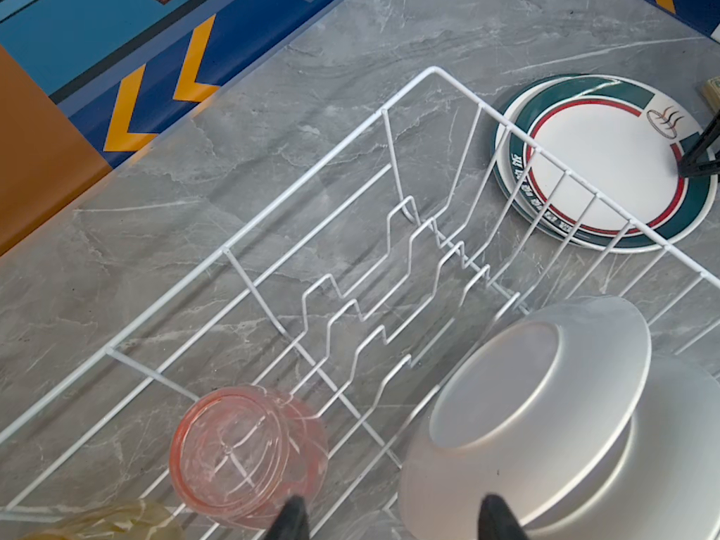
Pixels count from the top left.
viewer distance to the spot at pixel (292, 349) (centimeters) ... 40
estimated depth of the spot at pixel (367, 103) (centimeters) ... 48
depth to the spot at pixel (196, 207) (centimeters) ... 45
